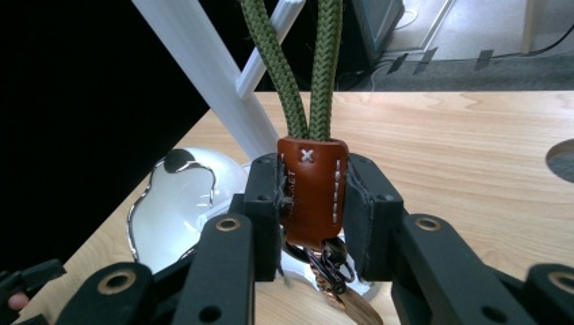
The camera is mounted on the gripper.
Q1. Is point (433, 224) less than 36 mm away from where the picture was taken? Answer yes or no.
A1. No.

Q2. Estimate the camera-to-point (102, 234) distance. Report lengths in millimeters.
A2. Its depth is about 460 mm.

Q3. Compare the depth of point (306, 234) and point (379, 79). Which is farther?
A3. Point (379, 79) sits farther back.

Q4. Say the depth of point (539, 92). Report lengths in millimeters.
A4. Looks like 283 mm.

